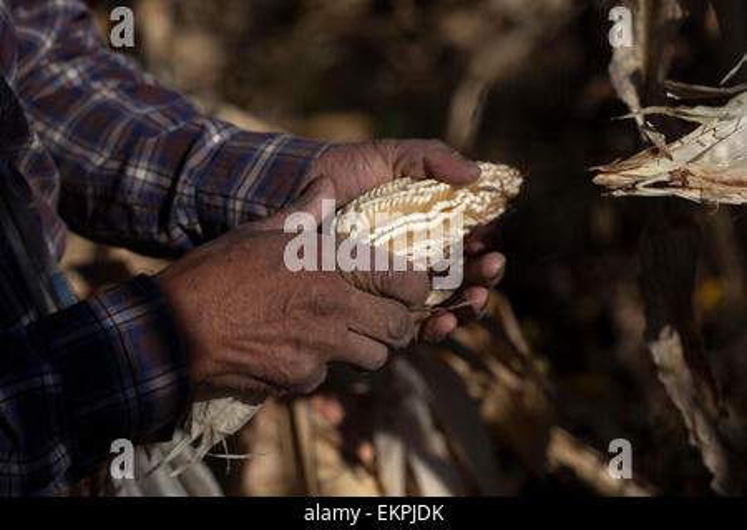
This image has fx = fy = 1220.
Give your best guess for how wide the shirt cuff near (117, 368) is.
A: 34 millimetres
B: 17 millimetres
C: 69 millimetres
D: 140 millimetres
C

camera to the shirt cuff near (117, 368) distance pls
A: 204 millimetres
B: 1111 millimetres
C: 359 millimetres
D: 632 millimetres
D

